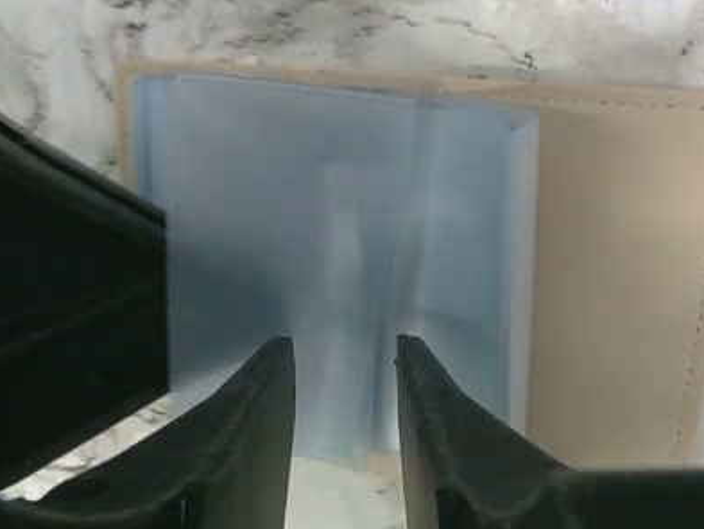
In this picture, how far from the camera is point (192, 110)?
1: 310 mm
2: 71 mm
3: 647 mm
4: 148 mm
4

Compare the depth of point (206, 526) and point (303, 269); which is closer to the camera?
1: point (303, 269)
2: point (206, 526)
2

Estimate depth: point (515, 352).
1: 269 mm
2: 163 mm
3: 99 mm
2

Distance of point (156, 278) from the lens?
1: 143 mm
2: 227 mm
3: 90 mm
1

